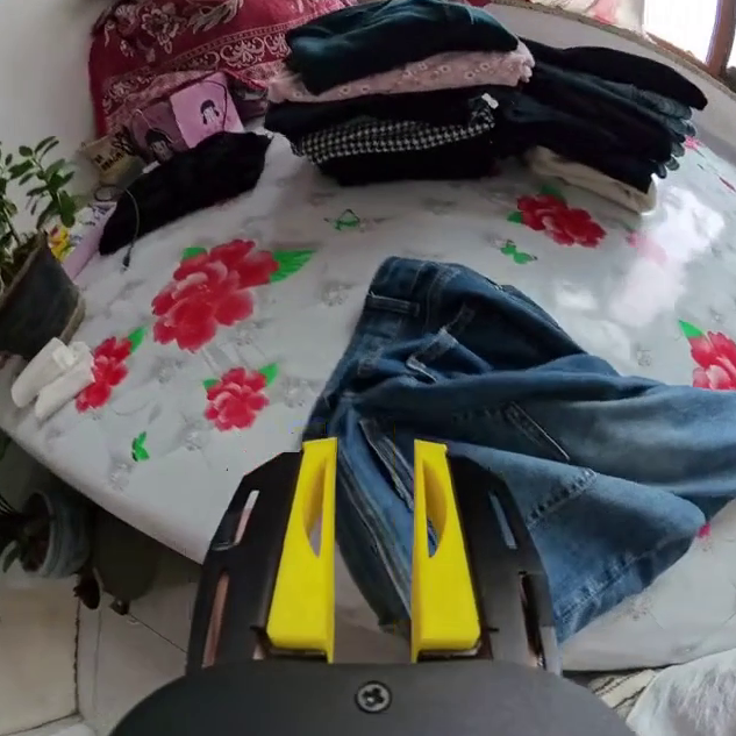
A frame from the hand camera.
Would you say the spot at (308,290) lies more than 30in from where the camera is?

No.

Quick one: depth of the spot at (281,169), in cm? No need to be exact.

57

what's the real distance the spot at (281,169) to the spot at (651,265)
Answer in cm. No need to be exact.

64

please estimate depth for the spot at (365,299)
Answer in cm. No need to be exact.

33

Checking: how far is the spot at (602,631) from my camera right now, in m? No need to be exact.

0.16

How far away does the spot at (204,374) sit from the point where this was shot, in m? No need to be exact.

0.34

